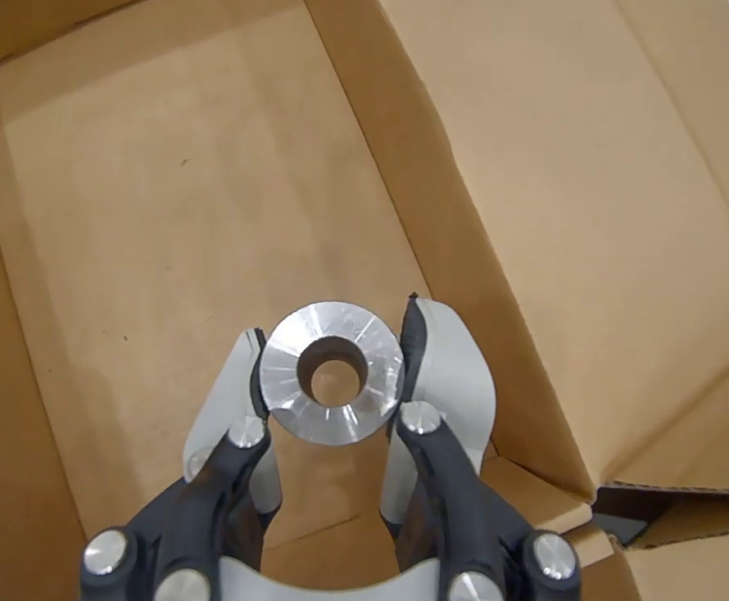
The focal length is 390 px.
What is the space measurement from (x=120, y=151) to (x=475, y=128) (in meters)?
0.181

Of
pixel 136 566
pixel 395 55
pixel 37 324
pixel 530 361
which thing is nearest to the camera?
pixel 136 566

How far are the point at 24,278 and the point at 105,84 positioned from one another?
0.115 meters

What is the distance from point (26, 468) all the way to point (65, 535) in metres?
0.036

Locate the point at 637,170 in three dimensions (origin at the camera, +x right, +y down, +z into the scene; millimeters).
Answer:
(130, -62, 192)

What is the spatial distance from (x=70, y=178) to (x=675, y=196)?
0.317 meters

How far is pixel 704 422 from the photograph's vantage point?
143 millimetres

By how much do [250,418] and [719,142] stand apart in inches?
12.27

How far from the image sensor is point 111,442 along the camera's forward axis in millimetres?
179

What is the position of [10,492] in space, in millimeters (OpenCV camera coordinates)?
(-146, 78, 141)

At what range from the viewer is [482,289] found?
0.495ft

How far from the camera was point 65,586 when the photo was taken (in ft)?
0.481

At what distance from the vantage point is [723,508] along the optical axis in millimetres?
108

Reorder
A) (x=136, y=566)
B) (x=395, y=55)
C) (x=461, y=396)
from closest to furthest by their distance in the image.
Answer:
1. (x=136, y=566)
2. (x=461, y=396)
3. (x=395, y=55)

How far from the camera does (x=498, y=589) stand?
5.5 cm

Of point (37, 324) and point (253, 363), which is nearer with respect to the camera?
point (253, 363)

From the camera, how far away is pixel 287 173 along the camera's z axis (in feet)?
0.680

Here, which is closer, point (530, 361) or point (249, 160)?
point (530, 361)

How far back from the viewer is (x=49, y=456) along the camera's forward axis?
17.0 cm

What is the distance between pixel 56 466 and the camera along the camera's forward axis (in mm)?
172

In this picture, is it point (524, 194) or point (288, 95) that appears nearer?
point (524, 194)

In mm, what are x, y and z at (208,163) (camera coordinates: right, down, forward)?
(-83, -72, 206)
